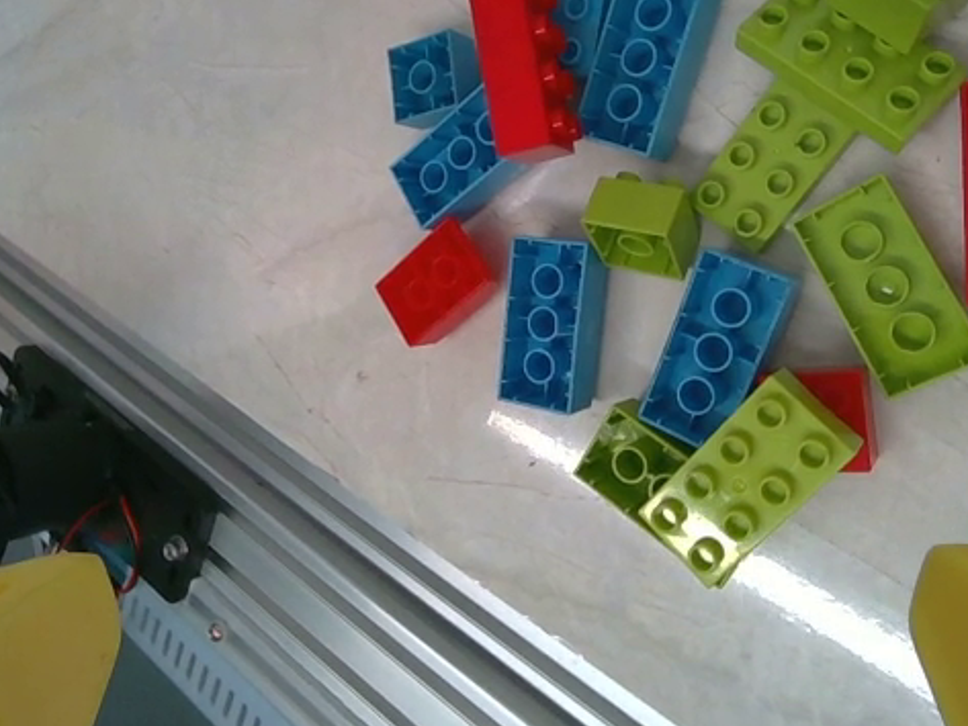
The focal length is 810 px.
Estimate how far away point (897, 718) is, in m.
0.260
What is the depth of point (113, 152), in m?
0.471
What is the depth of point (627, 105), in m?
0.290
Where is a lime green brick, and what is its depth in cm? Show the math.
Pixel: (913, 336)
Endpoints: (837, 198), (939, 378)
Span in pixels = √((939 − 837)² + (378 − 198)²) = 207 px
Actual span ≈ 6.3 cm
Distance from the camera = focal length × actual span / span in pixels = 810 × 6.3 / 207 = 24.7 cm
